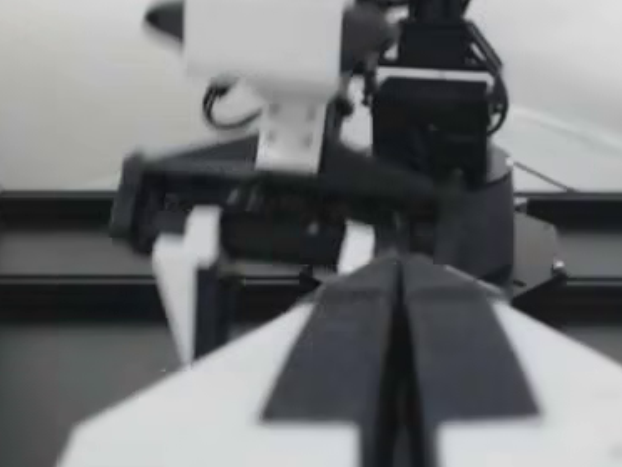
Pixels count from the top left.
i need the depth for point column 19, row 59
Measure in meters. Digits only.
0.964
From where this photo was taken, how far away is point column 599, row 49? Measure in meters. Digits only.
0.940
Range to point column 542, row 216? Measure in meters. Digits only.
0.901
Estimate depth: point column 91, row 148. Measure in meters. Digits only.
1.008
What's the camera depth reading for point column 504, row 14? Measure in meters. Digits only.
0.959
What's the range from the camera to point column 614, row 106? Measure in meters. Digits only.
0.957
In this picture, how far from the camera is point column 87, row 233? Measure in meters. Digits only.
0.918
